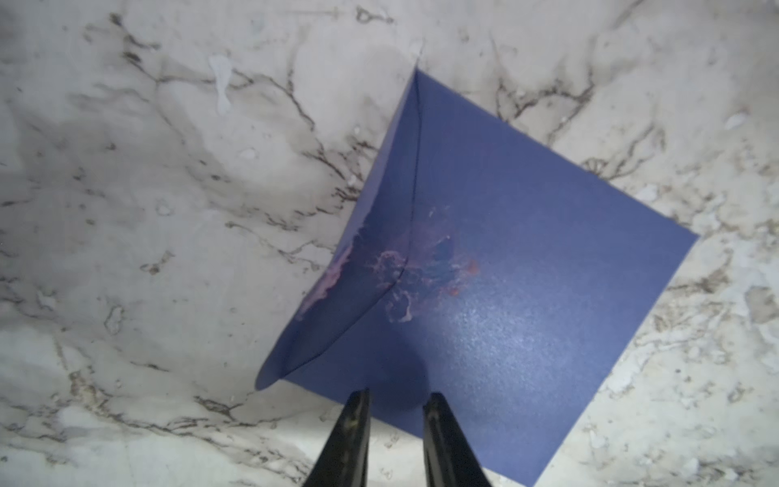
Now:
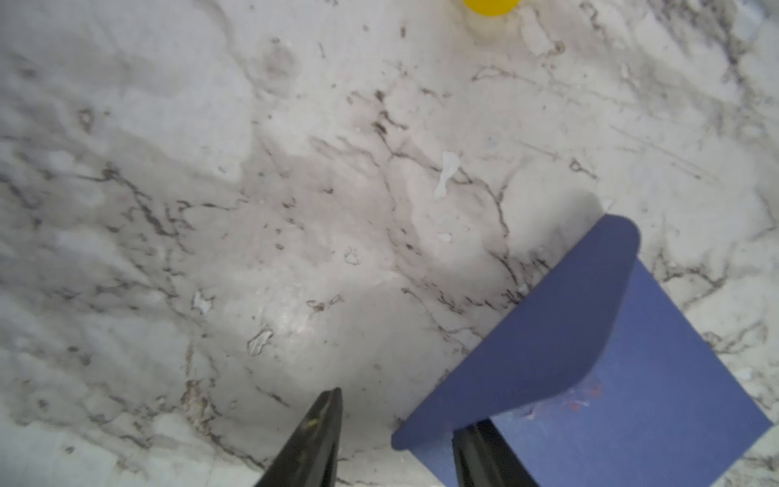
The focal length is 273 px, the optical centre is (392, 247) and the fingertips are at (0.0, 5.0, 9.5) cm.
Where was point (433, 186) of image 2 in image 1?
[214, 102]
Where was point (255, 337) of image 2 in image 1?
[108, 316]
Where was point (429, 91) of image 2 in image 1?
out of view
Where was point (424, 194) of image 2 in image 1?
[207, 114]
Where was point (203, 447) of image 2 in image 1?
[110, 428]
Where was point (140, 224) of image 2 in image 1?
out of view
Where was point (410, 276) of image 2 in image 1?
[229, 208]
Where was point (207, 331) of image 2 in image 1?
[64, 324]
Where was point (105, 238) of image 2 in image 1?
out of view
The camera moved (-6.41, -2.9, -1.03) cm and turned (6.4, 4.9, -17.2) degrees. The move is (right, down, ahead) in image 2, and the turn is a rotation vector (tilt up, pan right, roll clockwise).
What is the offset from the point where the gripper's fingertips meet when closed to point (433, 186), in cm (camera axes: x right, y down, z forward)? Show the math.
Match in image 1: (214, 102)
Lens distortion: small
With the camera's turn undone = (214, 102) rotated by (-6.4, -4.9, 17.2) degrees = (239, 84)
Disparity in x = 239 - 433 = -194 px
Pixels from centre = 239 - 392 = -153 px
Depth = (focal length × move right - pixels from centre × move ahead) / disparity = (273 × (-6.41) - (-153) × (-1.03)) / (-194) = (-1749.93 - 157.59) / (-194) = -1907.52 / (-194) = 9.8 cm
Right of the camera = (x - centre x) × depth / focal length = (433 - 392) × 9.8 / 273 = 1.5 cm
Down from the camera = (y - centre y) × depth / focal length = (186 - 247) × 9.8 / 273 = -2.2 cm
From the fingertips = (right, down, depth) - fingertips = (1.5, -2.2, 9.8) - (0.0, 5.0, 9.5) = (1.5, -7.2, 0.3) cm
Between the fingers? no
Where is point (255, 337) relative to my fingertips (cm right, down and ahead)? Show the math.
Match in image 1: (108, 316)
Lens distortion: small
With the camera's turn undone = (108, 316) rotated by (-6.4, -4.9, 17.2) degrees = (35, 255)
Disparity in x = 35 - 255 = -220 px
Pixels from centre = 35 - 392 = -357 px
Depth = (focal length × move right - pixels from centre × move ahead) / disparity = (273 × (-6.41) - (-357) × (-1.03)) / (-220) = (-1749.93 - 367.71) / (-220) = -2117.64 / (-220) = 9.6 cm
Right of the camera ≈ -4.9 cm
Down from the camera ≈ 2.9 cm
From the fingertips = (right, down, depth) - fingertips = (-4.9, 2.9, 9.6) - (0.0, 5.0, 9.5) = (-4.9, -2.1, 0.1) cm
Between the fingers? no
